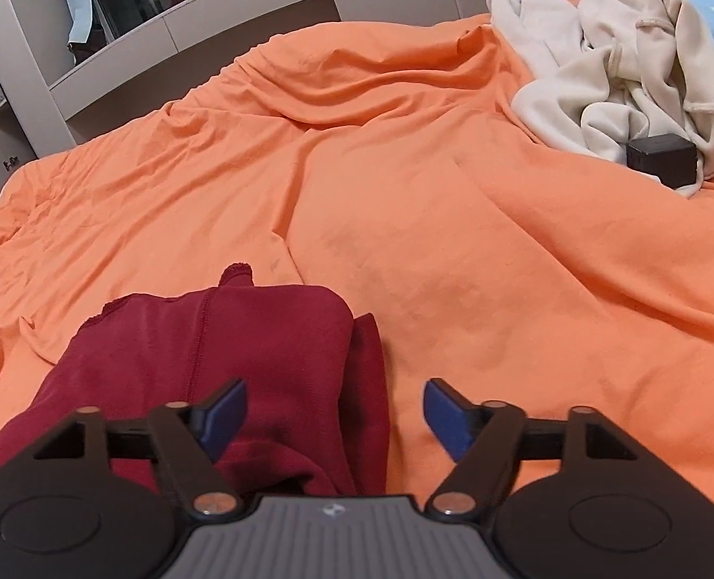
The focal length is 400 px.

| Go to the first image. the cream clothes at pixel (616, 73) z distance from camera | 0.32 m |
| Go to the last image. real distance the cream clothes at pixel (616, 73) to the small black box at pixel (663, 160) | 0.13 m |
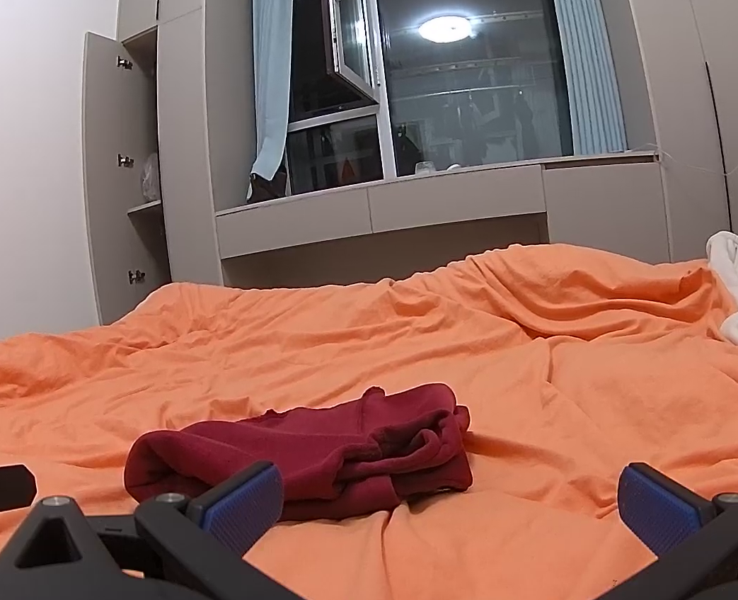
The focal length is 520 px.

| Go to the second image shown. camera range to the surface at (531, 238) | 2.03 m |
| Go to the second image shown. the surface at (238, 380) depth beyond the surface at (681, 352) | 0.42 m |
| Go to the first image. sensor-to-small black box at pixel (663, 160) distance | 0.27 m |
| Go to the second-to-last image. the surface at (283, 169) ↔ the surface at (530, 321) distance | 0.36 m |
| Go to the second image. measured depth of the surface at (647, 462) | 0.38 m |
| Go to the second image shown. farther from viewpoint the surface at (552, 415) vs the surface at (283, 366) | the surface at (283, 366) |
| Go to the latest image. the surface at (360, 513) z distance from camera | 0.32 m |
